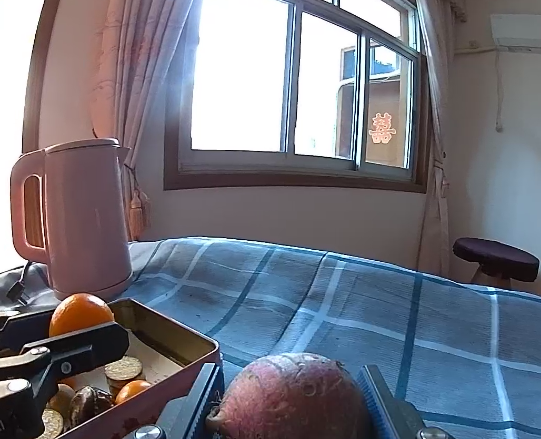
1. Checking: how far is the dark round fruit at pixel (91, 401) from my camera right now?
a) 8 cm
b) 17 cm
b
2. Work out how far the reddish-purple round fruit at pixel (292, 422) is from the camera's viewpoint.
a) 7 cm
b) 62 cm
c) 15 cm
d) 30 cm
a
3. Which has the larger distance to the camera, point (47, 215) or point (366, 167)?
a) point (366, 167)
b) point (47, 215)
a
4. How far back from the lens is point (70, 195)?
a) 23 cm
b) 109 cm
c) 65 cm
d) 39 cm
d
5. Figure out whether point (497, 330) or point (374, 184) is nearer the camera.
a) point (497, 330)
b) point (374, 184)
a
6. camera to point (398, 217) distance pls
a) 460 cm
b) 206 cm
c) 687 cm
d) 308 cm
b
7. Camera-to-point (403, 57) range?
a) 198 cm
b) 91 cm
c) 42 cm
a
